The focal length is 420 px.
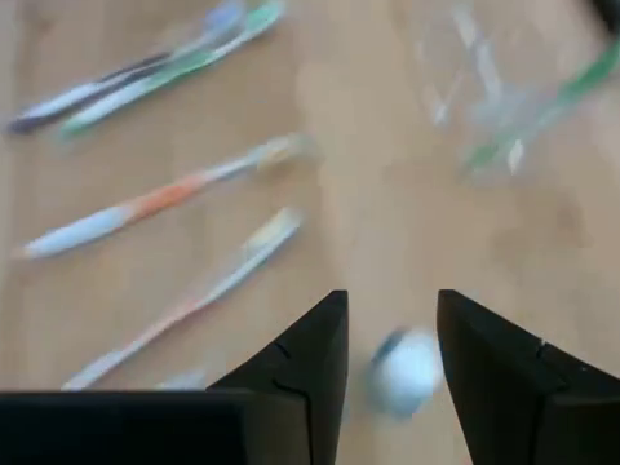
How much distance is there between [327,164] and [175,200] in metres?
0.105

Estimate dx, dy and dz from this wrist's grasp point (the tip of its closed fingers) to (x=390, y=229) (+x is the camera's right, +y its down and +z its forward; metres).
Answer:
(0.034, -0.021, 0.173)

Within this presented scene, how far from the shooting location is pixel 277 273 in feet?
0.870

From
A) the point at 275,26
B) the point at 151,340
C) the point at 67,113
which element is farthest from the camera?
the point at 275,26

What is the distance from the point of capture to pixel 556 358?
0.064m

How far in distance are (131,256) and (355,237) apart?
0.461 ft

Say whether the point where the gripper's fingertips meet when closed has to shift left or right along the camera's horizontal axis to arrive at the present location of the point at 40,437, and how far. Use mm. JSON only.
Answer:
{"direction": "left", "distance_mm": 45}

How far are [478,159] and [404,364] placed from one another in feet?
0.664

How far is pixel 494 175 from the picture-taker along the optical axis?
0.987 feet

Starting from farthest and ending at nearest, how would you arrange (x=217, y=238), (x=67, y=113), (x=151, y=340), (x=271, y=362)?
(x=67, y=113) > (x=217, y=238) > (x=151, y=340) > (x=271, y=362)

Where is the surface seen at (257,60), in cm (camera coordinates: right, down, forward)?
(-4.0, -13.5, 33.2)

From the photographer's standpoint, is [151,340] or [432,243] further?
[432,243]

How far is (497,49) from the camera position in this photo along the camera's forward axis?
35.1 centimetres

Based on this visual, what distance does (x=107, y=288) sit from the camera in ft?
0.848

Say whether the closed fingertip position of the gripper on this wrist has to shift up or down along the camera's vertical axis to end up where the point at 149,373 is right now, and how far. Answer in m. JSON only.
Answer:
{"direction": "down", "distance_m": 0.059}

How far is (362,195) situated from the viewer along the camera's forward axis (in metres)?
0.289

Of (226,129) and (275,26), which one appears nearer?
(226,129)

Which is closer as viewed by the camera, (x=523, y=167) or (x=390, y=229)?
(x=390, y=229)

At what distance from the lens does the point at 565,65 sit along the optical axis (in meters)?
0.350

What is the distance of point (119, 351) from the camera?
0.241 m

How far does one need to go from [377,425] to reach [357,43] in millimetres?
289

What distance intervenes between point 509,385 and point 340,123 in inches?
10.63

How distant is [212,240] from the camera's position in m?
0.273

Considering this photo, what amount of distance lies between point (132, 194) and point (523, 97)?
1.015ft

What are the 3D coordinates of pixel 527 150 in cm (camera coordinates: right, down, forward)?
(17.0, -6.4, 31.1)

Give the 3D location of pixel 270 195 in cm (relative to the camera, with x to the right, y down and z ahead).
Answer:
(-2.6, -2.5, 28.6)

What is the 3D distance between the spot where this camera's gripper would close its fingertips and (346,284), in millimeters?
157
